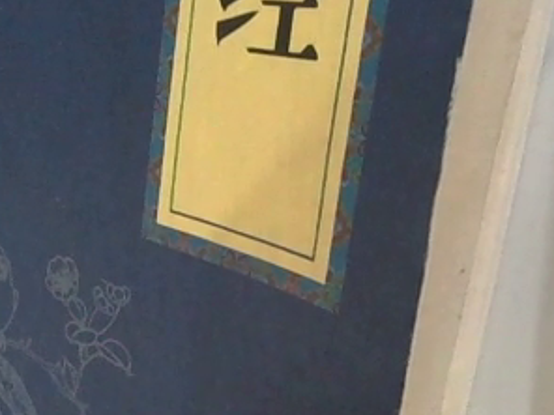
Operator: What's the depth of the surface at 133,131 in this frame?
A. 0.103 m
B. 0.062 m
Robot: A
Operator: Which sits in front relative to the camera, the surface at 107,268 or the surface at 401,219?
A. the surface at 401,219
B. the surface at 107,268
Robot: A
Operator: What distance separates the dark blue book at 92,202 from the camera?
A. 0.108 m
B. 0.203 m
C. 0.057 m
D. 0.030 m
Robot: A
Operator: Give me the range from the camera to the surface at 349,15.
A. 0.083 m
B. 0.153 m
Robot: A
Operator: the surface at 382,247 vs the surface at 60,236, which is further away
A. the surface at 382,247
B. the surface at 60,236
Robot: B
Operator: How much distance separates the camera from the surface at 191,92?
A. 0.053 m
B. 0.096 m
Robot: B
